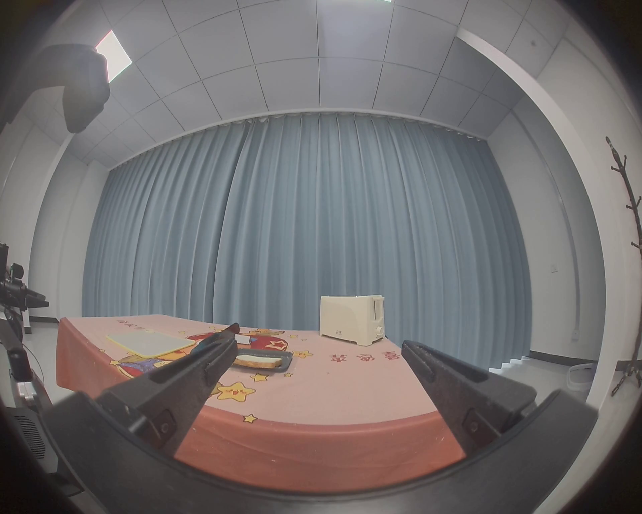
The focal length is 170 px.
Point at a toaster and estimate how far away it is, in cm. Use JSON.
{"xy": [351, 320], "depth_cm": 54.3}
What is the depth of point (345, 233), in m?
1.282
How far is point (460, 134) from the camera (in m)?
1.470
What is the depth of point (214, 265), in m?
1.275
